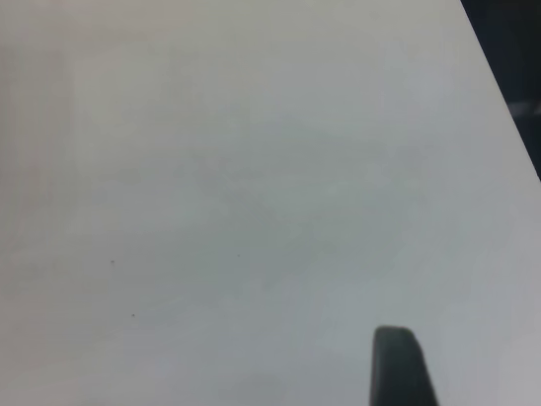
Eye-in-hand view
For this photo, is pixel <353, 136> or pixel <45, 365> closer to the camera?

pixel <45, 365>

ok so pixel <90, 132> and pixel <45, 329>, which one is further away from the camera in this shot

pixel <90, 132>

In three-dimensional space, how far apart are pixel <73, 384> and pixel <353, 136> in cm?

29.0

